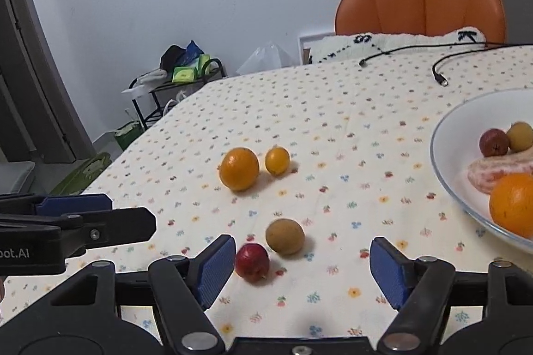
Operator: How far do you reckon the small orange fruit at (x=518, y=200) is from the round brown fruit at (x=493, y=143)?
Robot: 8.4 centimeters
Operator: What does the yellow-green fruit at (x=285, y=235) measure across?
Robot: 2.6 centimeters
